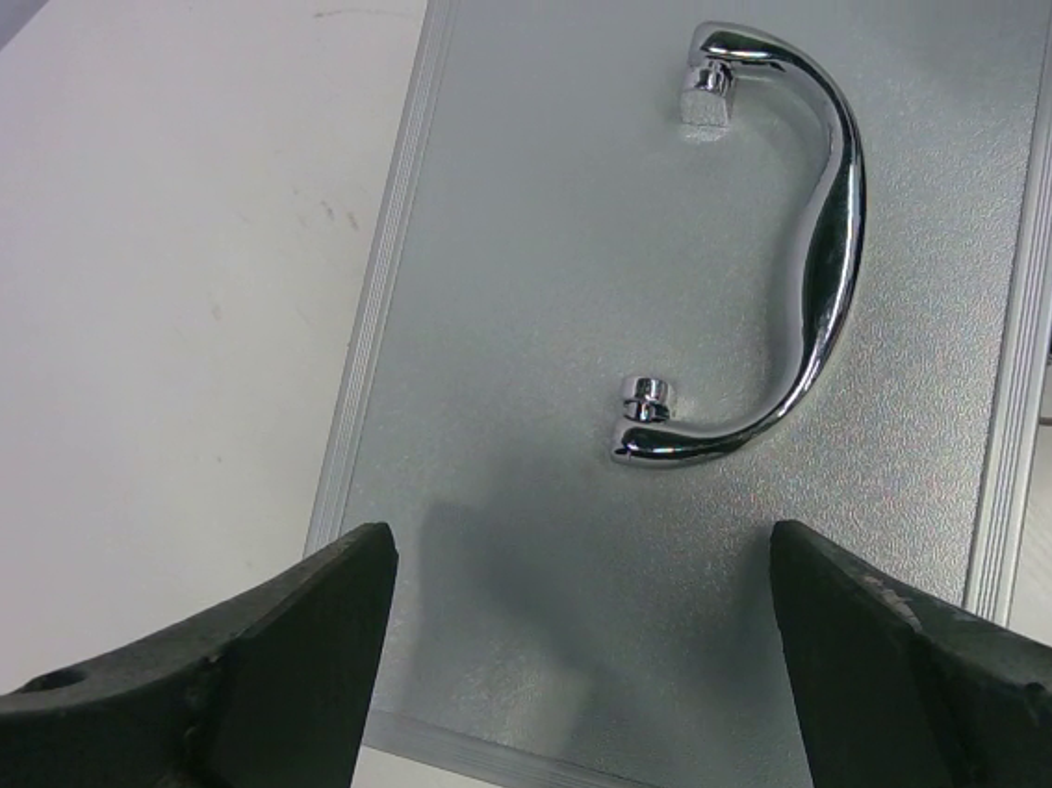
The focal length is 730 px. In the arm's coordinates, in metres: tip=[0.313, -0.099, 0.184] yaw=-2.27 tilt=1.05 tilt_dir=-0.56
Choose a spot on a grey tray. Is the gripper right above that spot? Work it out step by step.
Grey tray: at (585, 648)
Spot straight below the gripper: (589, 537)
Offset right in the image ≈ -0.001 m
Offset up in the image ≈ -0.023 m
Image right, in the arm's axes = (cos(yaw), sin(yaw)) = (cos(-2.27), sin(-2.27)) = (-0.644, -0.765)
Image up, in the arm's axes = (-sin(yaw), cos(yaw)) = (0.765, -0.644)
Move = offset right * image right + offset up * image up = -0.001 * (-0.644, -0.765) + (-0.023) * (0.765, -0.644) = (-0.017, 0.016) m
Target = tip + move = (0.313, -0.099) + (-0.017, 0.016) = (0.296, -0.083) m
Length of the move = sqrt((-0.017)^2 + 0.016^2) = 0.023 m
Lined up (within 0.02 m)? 0.023 >= 0.02, so no
